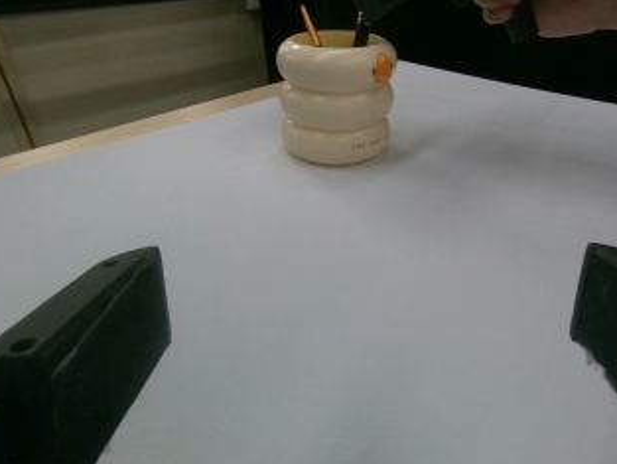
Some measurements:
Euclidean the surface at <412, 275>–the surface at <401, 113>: 11 in
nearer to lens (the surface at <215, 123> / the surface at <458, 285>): the surface at <458, 285>
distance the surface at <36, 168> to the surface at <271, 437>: 13 in
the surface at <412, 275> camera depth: 10 in
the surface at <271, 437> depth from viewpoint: 7 in
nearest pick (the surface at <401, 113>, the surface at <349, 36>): the surface at <349, 36>
